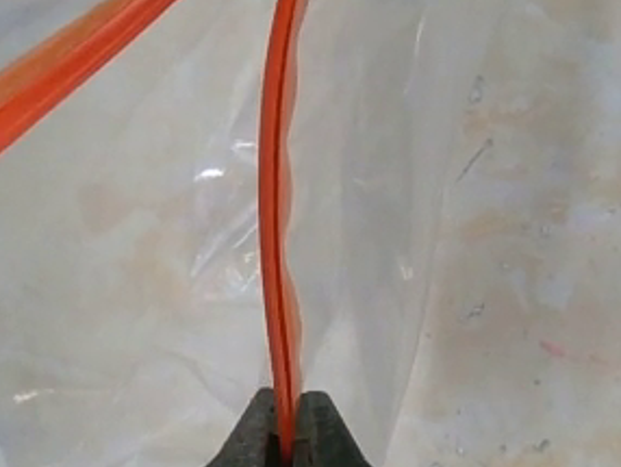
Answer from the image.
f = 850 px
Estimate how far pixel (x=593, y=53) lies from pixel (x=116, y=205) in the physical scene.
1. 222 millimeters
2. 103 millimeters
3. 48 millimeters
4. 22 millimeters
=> 1. 222 millimeters
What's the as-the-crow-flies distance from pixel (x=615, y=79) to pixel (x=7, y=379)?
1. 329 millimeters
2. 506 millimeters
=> 1. 329 millimeters
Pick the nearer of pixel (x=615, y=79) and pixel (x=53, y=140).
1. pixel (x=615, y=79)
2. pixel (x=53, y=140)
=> 1. pixel (x=615, y=79)
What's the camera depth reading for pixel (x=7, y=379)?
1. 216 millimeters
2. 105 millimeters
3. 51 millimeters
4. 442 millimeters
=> 4. 442 millimeters
